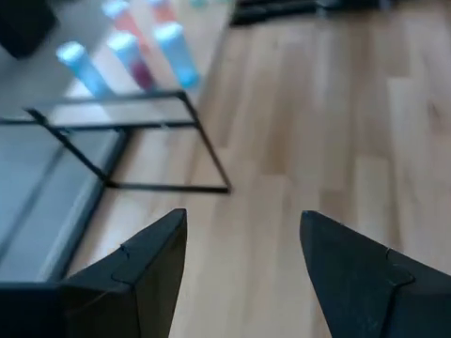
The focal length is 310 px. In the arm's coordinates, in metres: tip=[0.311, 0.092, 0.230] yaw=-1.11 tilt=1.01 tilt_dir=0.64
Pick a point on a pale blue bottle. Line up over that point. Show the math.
Pale blue bottle: at (72, 55)
Where the gripper would land: (302, 332)
Error right in the picture ≈ -0.184 m
Error up in the picture ≈ 0.236 m
Picture right, in the arm's axes = (cos(yaw), sin(yaw)) = (cos(-1.11), sin(-1.11)) = (0.445, -0.896)
Picture up, in the arm's axes = (-sin(yaw), cos(yaw)) = (0.896, 0.445)
Move = error right × picture right + error up × picture up = -0.184 × (0.445, -0.896) + 0.236 × (0.896, 0.445) = (0.130, 0.270) m
Goal = tip + move = (0.311, 0.092) + (0.130, 0.270) = (0.441, 0.362) m
Length of the move = √(0.130² + 0.270²) = 0.300 m
Lined up before moving (within 0.02 m)? 0.300 ≥ 0.02, so no
